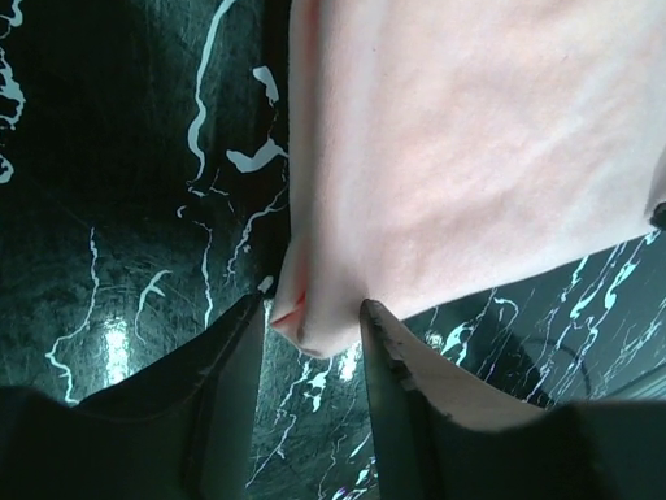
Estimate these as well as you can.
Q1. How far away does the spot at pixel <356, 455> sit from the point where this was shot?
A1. approximately 29.0 cm

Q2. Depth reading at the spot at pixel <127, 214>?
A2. approximately 12.9 cm

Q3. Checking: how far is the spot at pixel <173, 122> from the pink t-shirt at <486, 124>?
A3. approximately 9.2 cm

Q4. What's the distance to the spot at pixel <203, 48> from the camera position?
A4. approximately 11.6 cm

